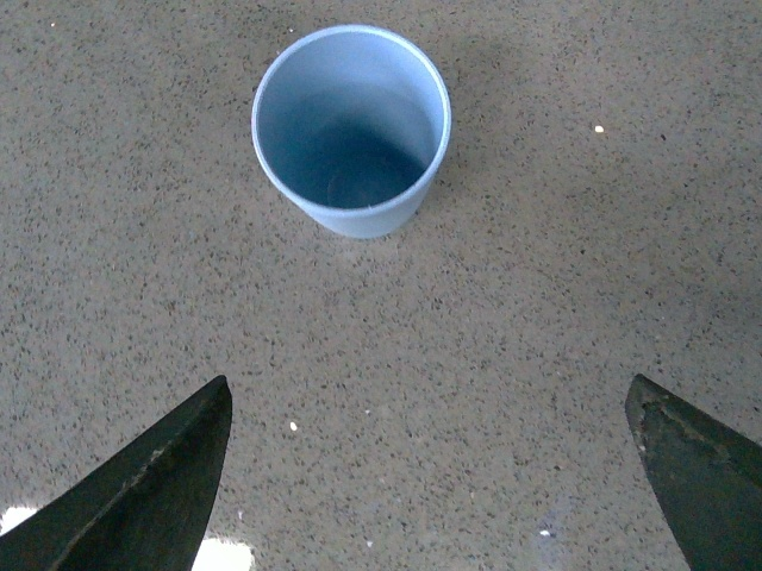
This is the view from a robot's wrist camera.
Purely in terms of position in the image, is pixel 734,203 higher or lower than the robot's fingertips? higher
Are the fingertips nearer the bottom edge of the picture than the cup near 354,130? yes
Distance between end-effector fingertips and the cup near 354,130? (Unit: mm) 194 millimeters
